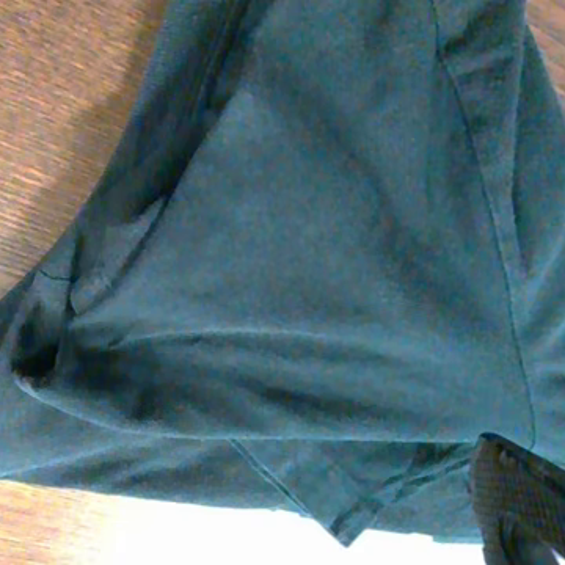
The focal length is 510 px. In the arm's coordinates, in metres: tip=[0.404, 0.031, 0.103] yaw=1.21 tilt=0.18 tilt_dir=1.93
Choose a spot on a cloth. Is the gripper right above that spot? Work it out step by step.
Cloth: at (357, 280)
Spot straight below the gripper: (189, 285)
Error right in the image ~ 0.066 m
Error up in the image ~ -0.001 m
Image right, in the arm's axes = (cos(yaw), sin(yaw)) = (cos(1.21), sin(1.21)) = (0.353, 0.936)
Image up, in the arm's axes = (-sin(yaw), cos(yaw)) = (-0.936, 0.353)
Move = error right * image right + error up * image up = 0.066 * (0.353, 0.936) + (-0.001) * (-0.936, 0.353) = (0.024, 0.061) m
Target = tip + move = (0.404, 0.031) + (0.024, 0.061) = (0.428, 0.092) m
Distance to move = sqrt(0.024**2 + 0.061**2) = 0.066 m
Lined up (within 0.02 m)? 0.066 >= 0.02, so no
